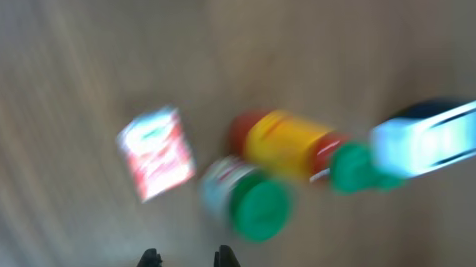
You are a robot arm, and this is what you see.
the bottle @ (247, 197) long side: 9.8 centimetres
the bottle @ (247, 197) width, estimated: 6.1 centimetres
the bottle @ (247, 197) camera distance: 30.2 centimetres
